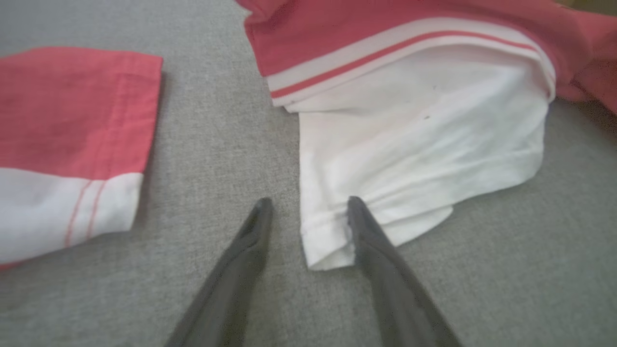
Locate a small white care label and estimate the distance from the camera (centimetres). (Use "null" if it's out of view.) null
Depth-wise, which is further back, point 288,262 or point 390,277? point 288,262
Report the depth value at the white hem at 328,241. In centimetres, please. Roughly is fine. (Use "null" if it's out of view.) roughly 9 cm
